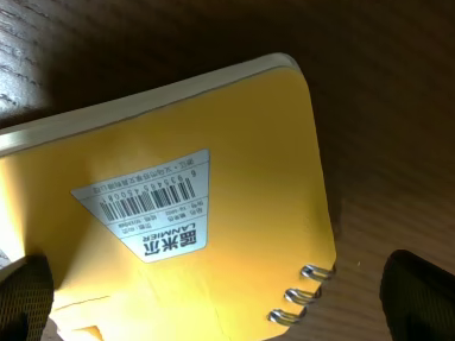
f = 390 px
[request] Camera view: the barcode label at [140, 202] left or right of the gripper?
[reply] Left, that's it.
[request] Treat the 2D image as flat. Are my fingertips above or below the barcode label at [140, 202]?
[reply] In the 2D image, the fingertips are below the barcode label at [140, 202].
